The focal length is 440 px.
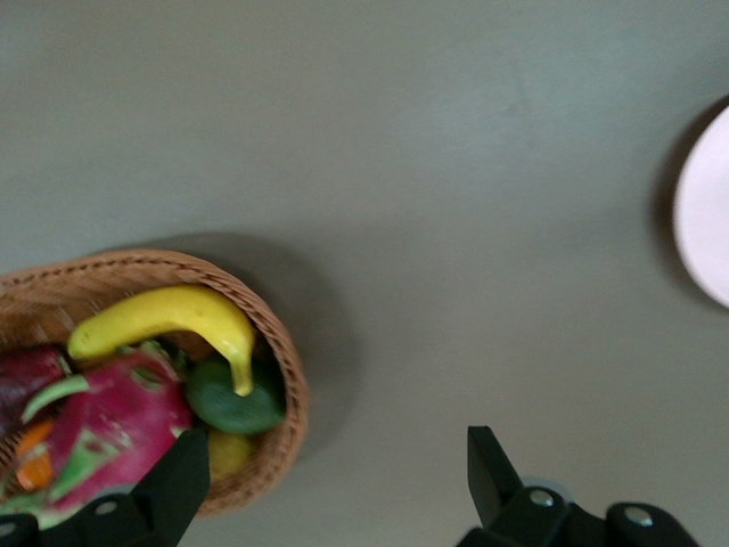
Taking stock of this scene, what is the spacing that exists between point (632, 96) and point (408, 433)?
0.357m

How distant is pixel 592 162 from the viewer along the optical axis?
36.7 centimetres

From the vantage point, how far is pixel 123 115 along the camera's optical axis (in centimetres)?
38.6

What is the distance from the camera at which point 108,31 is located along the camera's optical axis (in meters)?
0.372

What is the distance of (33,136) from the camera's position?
0.395 metres

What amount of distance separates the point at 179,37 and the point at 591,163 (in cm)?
36.4

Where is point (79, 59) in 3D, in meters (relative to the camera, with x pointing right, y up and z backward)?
(-0.250, 0.187, -0.378)

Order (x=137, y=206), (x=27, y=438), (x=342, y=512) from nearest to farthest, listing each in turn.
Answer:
(x=27, y=438) < (x=137, y=206) < (x=342, y=512)

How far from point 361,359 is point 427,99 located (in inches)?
9.43

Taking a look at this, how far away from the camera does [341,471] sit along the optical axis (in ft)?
1.468

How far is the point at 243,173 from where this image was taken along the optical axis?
15.38 inches

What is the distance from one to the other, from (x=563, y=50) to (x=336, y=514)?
0.483m

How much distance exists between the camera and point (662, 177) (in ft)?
1.198

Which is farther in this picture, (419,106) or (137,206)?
(137,206)

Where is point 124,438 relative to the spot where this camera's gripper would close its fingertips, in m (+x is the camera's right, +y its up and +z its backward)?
(-0.172, -0.063, -0.165)

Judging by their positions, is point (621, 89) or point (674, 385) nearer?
point (621, 89)

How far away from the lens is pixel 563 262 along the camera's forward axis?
0.387 metres

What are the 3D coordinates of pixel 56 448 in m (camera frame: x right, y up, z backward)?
(-0.231, -0.128, -0.324)

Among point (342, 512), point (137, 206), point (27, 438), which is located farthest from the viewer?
point (342, 512)

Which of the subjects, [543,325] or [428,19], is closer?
[428,19]

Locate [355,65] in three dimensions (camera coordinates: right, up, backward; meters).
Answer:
(-0.009, 0.175, -0.365)

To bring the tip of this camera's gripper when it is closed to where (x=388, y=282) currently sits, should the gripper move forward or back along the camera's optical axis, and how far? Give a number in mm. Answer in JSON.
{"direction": "forward", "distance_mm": 239}

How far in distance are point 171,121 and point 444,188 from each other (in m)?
0.247

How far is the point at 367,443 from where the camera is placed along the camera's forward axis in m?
0.439

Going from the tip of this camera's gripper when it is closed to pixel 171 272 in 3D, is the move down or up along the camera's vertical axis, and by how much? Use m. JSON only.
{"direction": "up", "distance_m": 0.062}

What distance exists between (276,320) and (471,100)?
0.241 metres

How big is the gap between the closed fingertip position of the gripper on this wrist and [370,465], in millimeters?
310
